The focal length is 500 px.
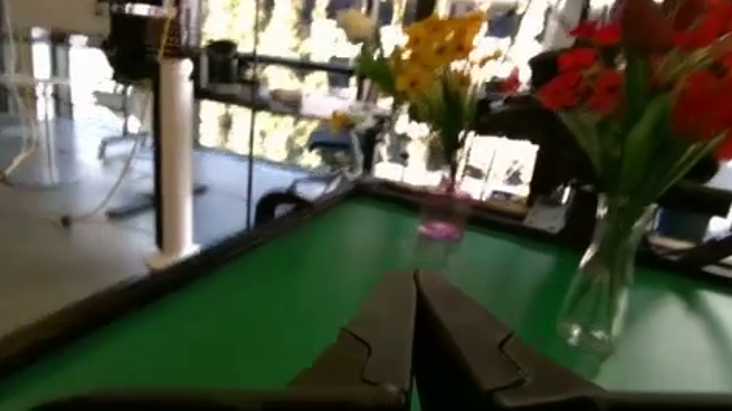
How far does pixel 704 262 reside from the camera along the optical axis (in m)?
0.660

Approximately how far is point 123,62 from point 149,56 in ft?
0.653

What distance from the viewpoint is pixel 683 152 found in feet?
1.235

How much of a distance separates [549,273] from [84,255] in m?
2.245

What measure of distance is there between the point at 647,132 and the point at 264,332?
1.143 feet

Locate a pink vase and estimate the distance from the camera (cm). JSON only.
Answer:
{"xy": [442, 213], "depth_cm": 69.2}

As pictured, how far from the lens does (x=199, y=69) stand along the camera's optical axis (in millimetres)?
2245

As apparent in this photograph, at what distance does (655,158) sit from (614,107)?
0.052 metres

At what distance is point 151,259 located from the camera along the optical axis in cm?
224.6

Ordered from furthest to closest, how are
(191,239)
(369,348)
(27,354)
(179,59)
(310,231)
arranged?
(191,239) → (179,59) → (310,231) → (27,354) → (369,348)

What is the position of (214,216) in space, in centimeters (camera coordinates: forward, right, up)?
(286.3, -86.2, -6.2)

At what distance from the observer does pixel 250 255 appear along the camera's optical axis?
576mm

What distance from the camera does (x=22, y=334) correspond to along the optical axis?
0.357m

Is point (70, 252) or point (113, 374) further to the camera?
point (70, 252)

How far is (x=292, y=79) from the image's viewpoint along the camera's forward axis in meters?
3.768

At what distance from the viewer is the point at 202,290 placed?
48.6 cm

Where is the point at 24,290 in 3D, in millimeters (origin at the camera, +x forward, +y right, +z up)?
(1935, -1328, -331)

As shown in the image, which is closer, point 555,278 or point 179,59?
point 555,278
